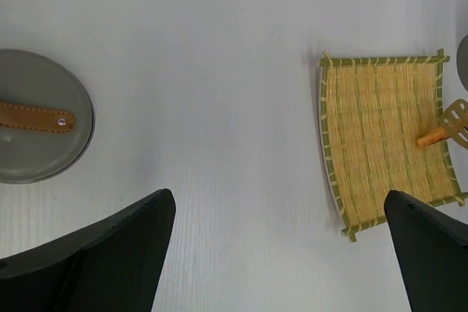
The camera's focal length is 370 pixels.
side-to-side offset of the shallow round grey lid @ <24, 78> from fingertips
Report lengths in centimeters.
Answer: left 21.3 centimeters
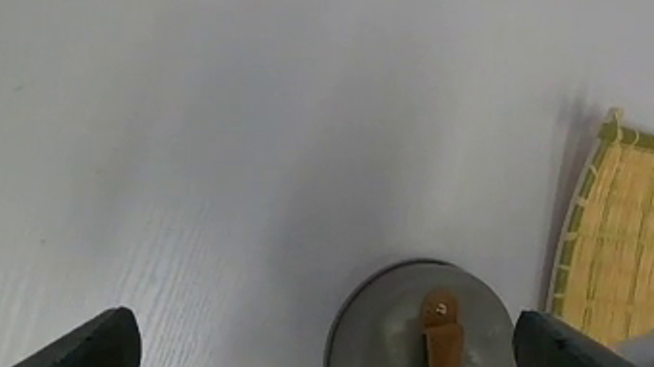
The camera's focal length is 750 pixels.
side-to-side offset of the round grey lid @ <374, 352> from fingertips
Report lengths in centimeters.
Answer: right 1.7 centimeters
